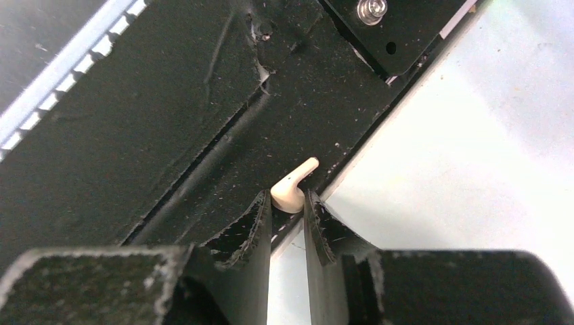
Input: Which of these is closer to the viewer: the surface at 371,225 or the surface at 47,198?
Output: The surface at 47,198.
Input: Is the camera closer to the surface at 485,99 than to the surface at 316,128?
Output: No.
Input: Does the surface at 138,160 lie farther from the camera than the surface at 280,287?
Output: No.
Input: Checking: how far is the surface at 71,51 from my camera right now (cm)?
Output: 11.9 cm.
Input: How far is the surface at 47,198 located from the surface at 485,99 (cm)?
Output: 24.2 cm.
Input: What's the 3D distance the surface at 280,287 to the surface at 138,160 (cm)?
Output: 10.2 cm.
Input: What's the spatial distance between the surface at 71,51 and the surface at 371,225 (cm)?
Output: 17.2 cm.
